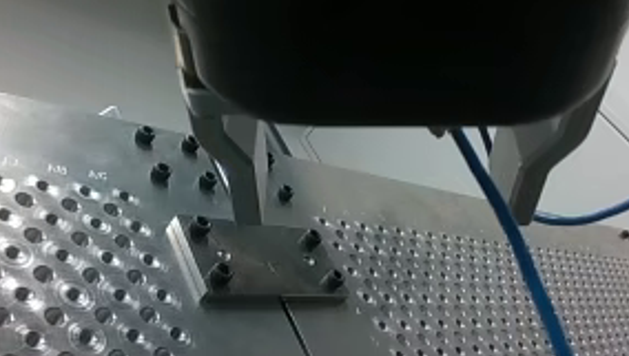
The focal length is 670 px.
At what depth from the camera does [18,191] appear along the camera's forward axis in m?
0.291

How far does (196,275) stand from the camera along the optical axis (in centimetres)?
31.6

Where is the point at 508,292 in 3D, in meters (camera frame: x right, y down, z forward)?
(0.152, 0.090, 0.524)

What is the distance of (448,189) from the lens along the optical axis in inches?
65.85

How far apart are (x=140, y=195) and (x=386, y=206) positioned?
0.216 metres

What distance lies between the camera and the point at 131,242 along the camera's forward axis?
310mm

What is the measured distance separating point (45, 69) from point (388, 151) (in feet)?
2.896

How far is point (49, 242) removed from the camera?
11.05 inches

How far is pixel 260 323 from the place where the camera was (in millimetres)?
323

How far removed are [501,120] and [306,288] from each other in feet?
0.917

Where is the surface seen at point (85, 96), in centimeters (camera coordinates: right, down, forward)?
(-54.5, -19.5, 162.0)

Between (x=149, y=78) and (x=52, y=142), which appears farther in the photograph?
(x=149, y=78)

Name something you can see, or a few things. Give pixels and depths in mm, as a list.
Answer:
- small bolted metal plate (260,259): 351 mm

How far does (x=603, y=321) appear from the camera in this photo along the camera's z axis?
0.604 metres

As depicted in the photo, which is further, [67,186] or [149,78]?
[149,78]

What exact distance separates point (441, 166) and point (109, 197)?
143.4 cm

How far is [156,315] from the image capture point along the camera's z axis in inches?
11.31

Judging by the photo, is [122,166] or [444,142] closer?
[122,166]
